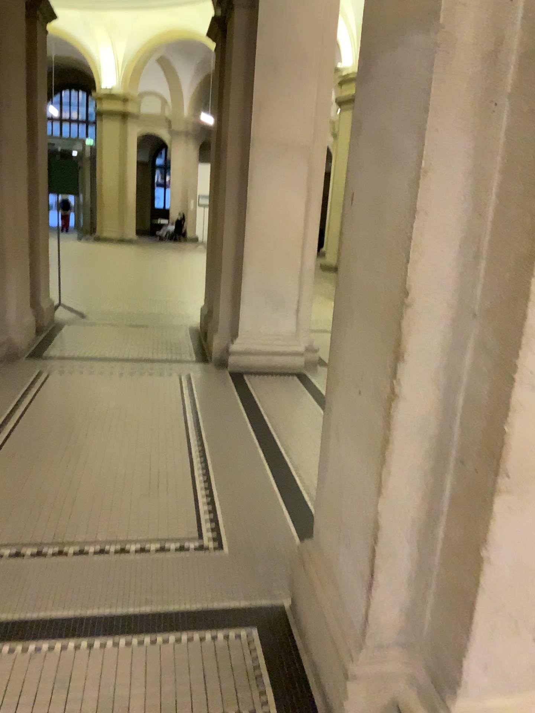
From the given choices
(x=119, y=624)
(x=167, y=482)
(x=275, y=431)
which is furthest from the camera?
(x=275, y=431)

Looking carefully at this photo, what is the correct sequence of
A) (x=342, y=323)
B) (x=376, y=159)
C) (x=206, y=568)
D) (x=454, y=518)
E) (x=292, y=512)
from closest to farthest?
(x=454, y=518)
(x=376, y=159)
(x=342, y=323)
(x=206, y=568)
(x=292, y=512)

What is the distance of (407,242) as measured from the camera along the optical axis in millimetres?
1351

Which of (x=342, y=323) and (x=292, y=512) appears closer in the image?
(x=342, y=323)

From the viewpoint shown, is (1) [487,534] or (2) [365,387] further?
(2) [365,387]

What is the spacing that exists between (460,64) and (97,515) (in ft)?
7.52

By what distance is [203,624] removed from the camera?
2.05 metres

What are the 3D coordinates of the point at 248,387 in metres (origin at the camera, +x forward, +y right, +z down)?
(4.88, -0.15, 0.32)

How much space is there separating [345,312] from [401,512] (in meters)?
0.59

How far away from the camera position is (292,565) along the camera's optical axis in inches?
89.6

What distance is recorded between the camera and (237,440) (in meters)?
3.73

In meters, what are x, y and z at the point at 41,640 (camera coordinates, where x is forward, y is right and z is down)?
(1.90, -0.72, 0.93)

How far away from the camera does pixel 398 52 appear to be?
143 cm

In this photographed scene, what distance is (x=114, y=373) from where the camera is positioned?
16.1 ft

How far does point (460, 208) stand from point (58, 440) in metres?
2.85

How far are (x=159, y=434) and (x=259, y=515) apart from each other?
1.13 meters

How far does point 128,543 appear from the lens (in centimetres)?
248

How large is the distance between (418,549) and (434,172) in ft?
3.09

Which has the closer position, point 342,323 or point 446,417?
point 446,417

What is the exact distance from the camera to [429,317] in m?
1.39

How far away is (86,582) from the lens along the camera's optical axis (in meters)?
2.21

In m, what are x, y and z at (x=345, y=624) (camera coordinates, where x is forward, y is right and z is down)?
(1.65, 0.22, 0.76)

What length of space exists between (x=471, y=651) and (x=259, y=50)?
4.66m
